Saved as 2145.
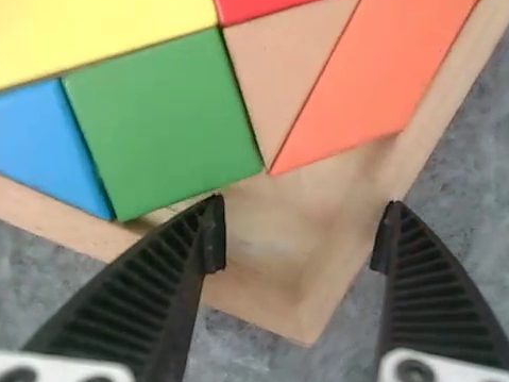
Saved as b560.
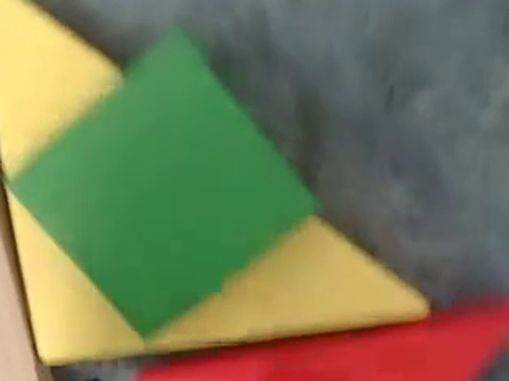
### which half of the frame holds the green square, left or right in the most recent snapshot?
left

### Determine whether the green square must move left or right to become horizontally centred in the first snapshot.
right

